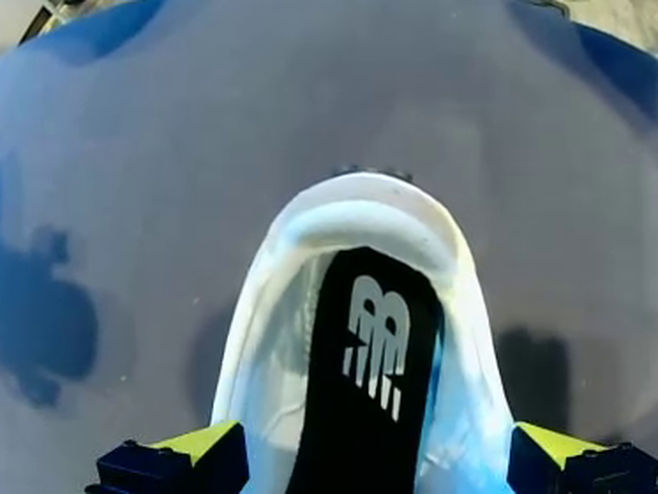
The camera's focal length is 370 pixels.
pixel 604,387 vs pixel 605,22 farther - Pixel 605,22
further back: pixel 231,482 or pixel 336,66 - Pixel 336,66
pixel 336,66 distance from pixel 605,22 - 164.3 cm
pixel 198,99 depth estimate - 23.0 cm
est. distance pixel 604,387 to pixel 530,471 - 15.7 cm
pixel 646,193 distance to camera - 18.9 cm
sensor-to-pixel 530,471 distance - 7.3 cm
